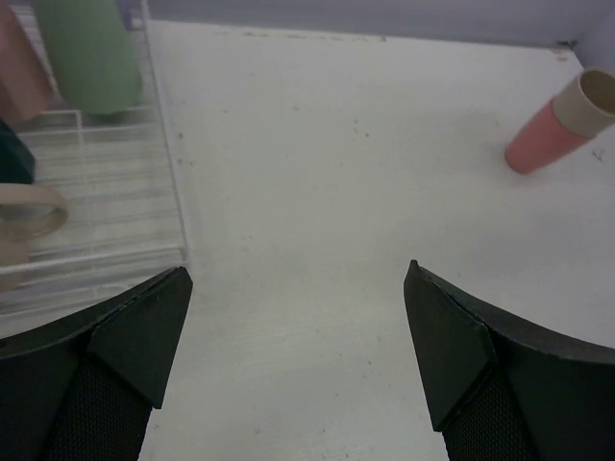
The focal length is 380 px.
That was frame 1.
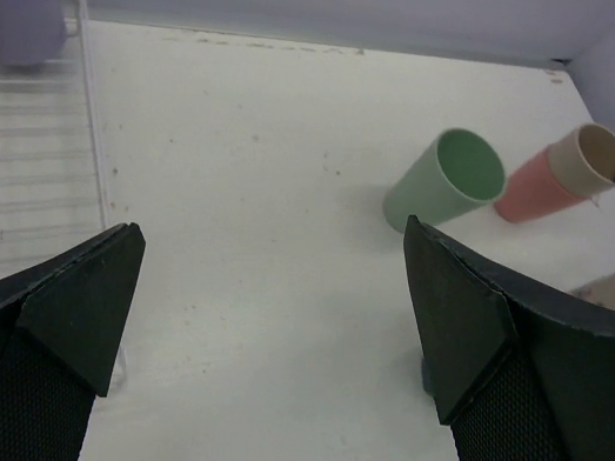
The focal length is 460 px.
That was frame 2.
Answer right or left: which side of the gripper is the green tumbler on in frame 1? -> Left
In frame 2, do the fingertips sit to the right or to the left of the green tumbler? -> Left
